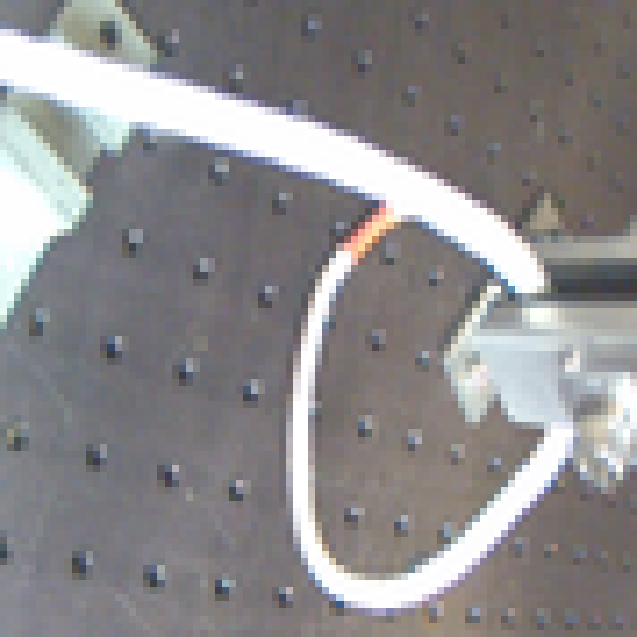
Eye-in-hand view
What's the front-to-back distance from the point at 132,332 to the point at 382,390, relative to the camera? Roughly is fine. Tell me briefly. Just about 0.06 m.
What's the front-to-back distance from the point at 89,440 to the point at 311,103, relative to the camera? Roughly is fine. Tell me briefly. Just about 0.05 m.
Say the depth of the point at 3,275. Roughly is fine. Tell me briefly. 0.20 m, roughly.
